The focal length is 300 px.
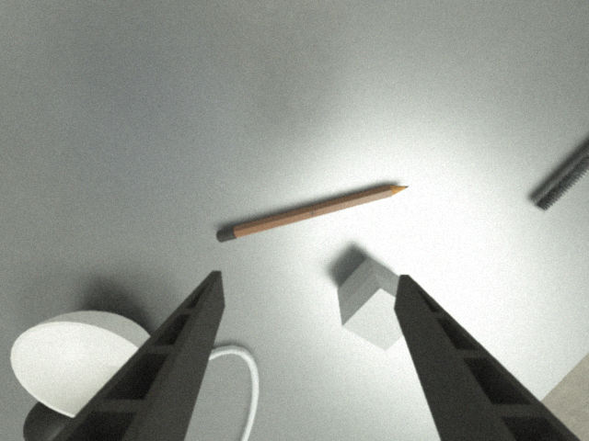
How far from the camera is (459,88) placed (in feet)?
0.510

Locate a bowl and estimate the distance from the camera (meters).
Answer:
[74, 356], 0.236 meters

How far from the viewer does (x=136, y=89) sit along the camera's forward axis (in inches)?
6.38

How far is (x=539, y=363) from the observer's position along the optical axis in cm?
23.5

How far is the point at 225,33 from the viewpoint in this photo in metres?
0.150

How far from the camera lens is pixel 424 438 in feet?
0.916

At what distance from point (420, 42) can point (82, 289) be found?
10.55 inches

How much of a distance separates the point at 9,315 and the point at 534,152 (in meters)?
0.378

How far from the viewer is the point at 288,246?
0.199 m

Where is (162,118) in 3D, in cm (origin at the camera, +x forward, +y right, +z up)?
(16.8, -7.4, 5.7)

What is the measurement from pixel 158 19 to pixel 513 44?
0.178 meters

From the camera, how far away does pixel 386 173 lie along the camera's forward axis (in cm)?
17.6

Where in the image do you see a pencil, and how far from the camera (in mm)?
[309,212], 180 mm

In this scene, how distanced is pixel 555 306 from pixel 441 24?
209mm

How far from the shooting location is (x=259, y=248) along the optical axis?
200 mm

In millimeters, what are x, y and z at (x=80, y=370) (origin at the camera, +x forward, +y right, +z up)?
(238, -168, -118)

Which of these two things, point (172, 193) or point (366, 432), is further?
point (366, 432)

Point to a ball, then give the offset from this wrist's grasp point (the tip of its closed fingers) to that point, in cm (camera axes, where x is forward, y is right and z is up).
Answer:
(43, 423), offset (12.1, -19.4, -12.7)

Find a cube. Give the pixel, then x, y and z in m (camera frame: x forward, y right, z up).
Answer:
(370, 304), at (0.172, 0.045, -0.049)
